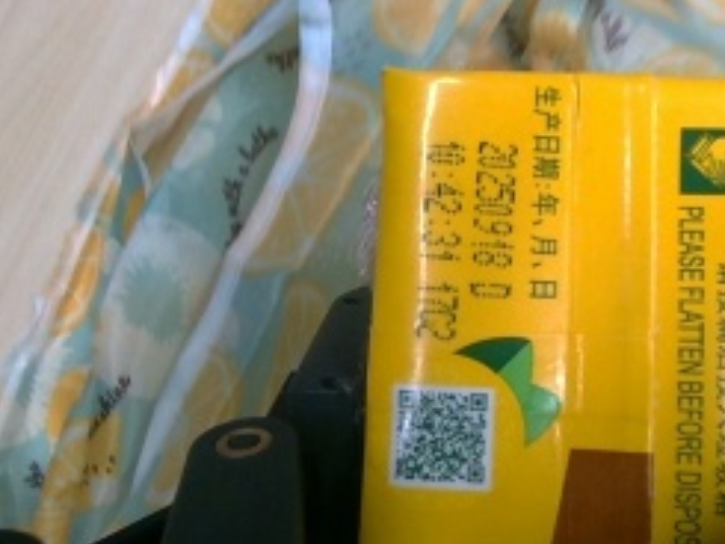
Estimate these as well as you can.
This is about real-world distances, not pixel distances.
Query: Pixel (522, 344) to pixel (667, 427), how far? No need to be exact.
Result: about 2cm
Query: Pixel (510, 456) to pixel (504, 187), how far? No need to be exact.
Result: about 3cm
Query: Pixel (445, 406) to pixel (427, 4), how far? No need to be exact.
Result: about 13cm
Query: What's the depth of the yellow drink carton @ (566, 368) in this frame? No need to be exact.
Result: about 7cm
